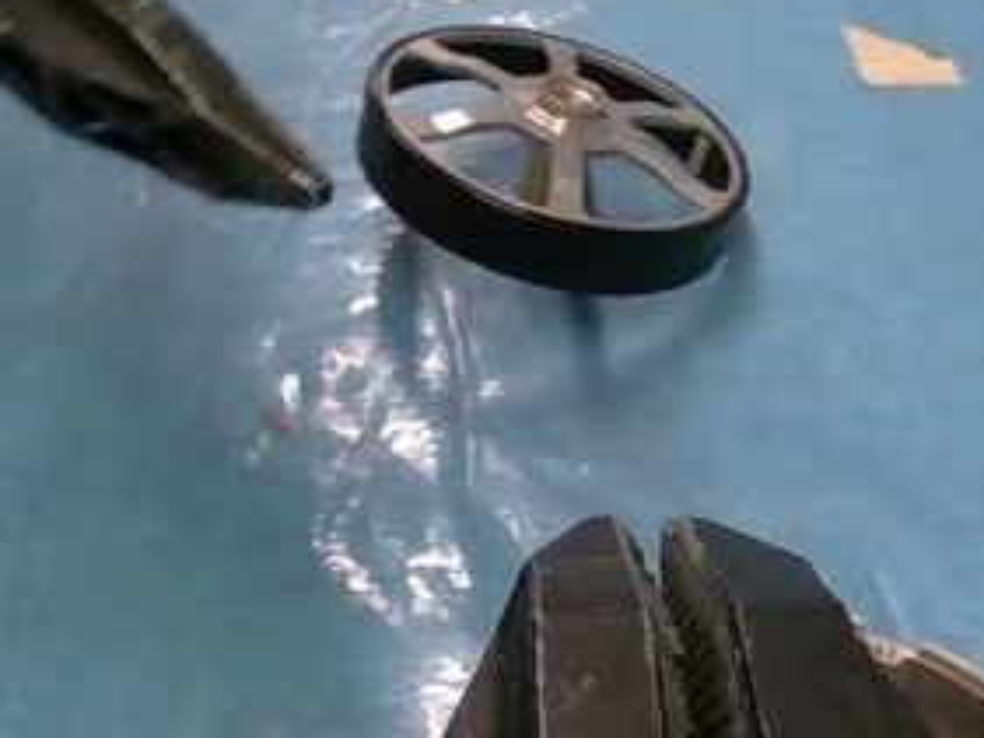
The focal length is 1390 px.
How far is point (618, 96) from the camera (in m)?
0.317
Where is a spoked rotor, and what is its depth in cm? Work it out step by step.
Location: (555, 159)
Opposite edges: (366, 109), (740, 216)
Size in pixels = sqrt((740 - 366)**2 + (216 - 109)**2) = 389 px
Real size ~ 7.8 cm
Depth = focal length * real size / size in pixels = 1390 * 7.8 / 389 = 27.9 cm
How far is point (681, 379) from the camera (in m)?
0.274
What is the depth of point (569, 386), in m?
0.274
